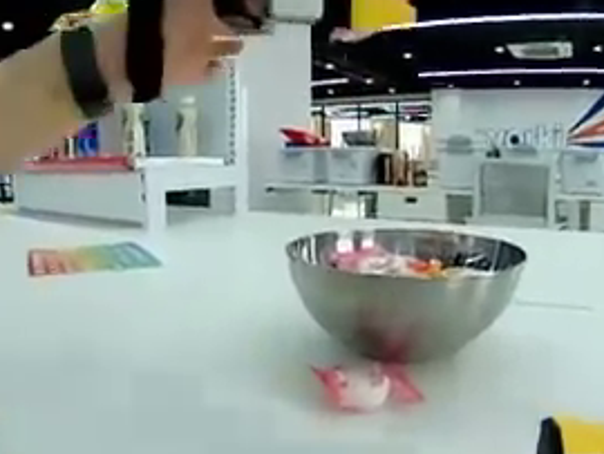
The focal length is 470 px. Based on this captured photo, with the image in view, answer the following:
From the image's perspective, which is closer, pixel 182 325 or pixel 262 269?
pixel 182 325

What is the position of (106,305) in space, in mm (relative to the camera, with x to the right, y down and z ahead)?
(-221, 92, 500)

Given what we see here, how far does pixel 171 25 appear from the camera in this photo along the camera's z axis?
26.3cm

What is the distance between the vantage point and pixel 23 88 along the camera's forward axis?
0.250m

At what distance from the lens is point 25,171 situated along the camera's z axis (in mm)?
1333

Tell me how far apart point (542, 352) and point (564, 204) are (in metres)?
2.144

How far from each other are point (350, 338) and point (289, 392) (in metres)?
0.060

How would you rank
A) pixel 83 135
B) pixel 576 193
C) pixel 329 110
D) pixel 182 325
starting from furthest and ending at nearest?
1. pixel 329 110
2. pixel 576 193
3. pixel 83 135
4. pixel 182 325

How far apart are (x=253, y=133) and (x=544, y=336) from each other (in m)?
2.946

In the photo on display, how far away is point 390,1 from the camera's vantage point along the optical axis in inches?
10.15

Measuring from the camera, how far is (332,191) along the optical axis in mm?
2962

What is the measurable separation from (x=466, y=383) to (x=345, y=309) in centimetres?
11.2

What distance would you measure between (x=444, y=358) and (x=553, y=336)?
0.125 meters

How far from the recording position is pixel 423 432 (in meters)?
0.265

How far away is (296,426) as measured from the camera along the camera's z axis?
0.914 feet

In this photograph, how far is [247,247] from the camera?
2.825 feet

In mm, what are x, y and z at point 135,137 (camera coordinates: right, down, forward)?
(-422, -226, 1131)

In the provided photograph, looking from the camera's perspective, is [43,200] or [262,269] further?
[43,200]

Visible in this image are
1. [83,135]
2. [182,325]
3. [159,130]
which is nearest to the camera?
[182,325]

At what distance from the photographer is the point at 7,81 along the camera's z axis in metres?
0.247

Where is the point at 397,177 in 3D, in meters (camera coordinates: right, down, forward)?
(0.568, -0.287, 2.759)

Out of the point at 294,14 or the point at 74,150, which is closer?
the point at 294,14

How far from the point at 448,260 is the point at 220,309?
0.811ft
